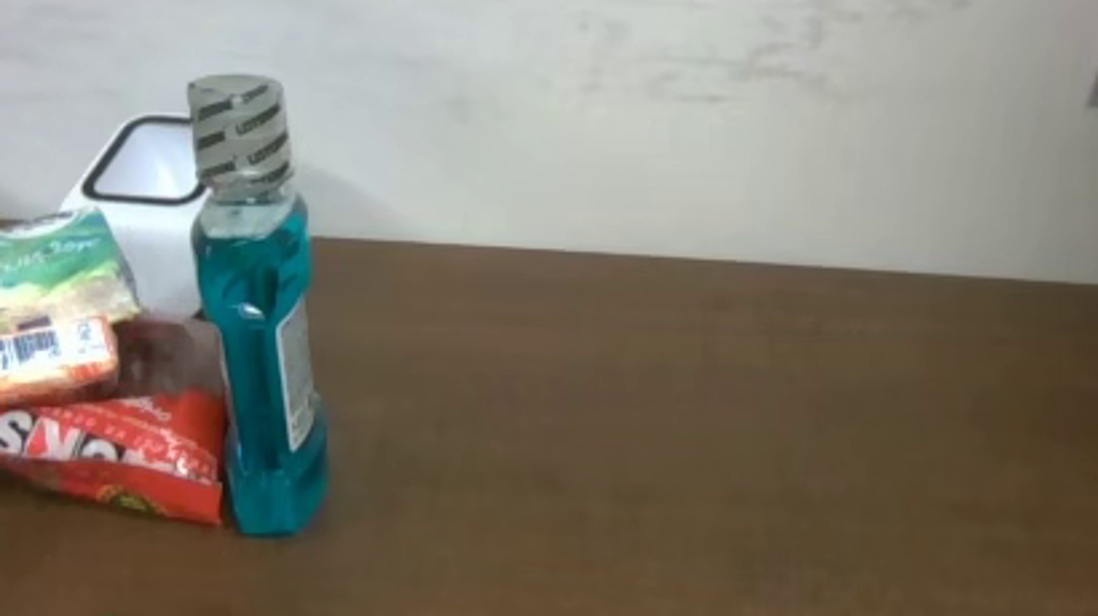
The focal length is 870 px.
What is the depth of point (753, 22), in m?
0.56
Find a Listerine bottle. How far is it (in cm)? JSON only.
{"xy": [253, 226], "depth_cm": 30.1}
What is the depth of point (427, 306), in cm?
54.9
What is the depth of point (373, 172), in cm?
61.5
